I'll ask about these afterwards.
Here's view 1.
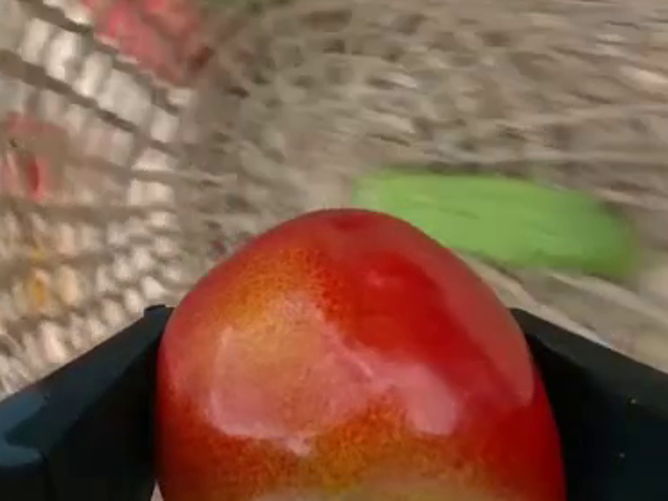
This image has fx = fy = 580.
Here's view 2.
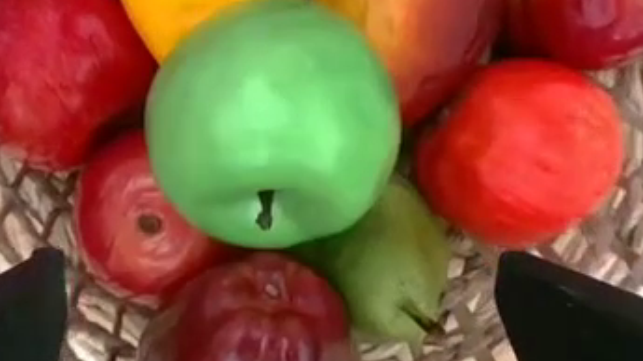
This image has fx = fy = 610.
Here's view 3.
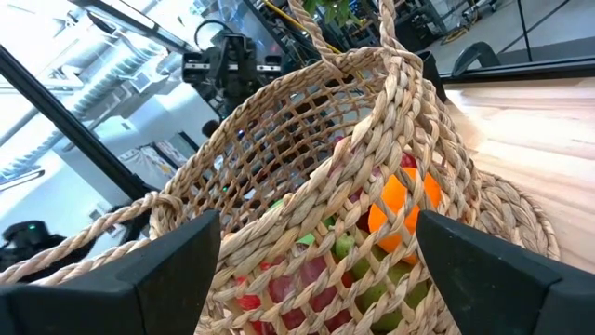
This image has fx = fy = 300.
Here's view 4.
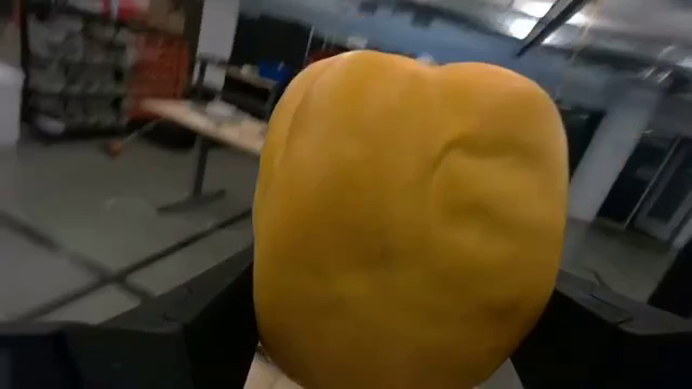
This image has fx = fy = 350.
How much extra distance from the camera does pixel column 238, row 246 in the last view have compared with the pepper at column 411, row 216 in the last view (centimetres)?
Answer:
262.8 centimeters
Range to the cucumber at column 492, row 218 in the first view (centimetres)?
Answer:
26.6 centimeters
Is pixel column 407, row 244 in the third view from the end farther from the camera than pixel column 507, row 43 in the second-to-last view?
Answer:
No
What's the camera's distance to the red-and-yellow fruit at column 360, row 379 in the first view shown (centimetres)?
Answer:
7.0 centimeters
